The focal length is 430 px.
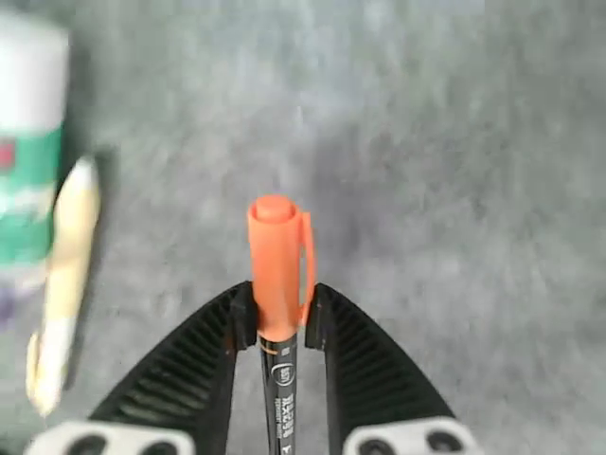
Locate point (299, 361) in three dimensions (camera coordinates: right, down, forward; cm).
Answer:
(-0.5, 5.4, 17.2)

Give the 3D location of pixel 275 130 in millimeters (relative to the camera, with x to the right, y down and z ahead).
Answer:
(-10, -27, 118)

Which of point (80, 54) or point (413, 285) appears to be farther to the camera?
point (413, 285)

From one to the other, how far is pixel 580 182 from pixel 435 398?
0.255 ft

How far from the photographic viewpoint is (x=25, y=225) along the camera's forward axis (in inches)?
4.83

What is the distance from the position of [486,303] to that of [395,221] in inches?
1.84

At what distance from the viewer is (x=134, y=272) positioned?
15.1 cm

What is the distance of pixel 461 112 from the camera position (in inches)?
4.43

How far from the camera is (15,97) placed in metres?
0.10

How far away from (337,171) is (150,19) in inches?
2.41

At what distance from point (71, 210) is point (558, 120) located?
138 mm

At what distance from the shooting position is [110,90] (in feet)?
0.38

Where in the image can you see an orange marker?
[276,257]

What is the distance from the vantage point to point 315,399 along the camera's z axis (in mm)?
184

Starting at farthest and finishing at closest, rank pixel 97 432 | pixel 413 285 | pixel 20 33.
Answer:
pixel 413 285, pixel 20 33, pixel 97 432

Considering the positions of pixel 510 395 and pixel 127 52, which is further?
pixel 510 395

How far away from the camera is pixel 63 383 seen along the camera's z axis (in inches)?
7.35

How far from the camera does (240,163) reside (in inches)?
4.91
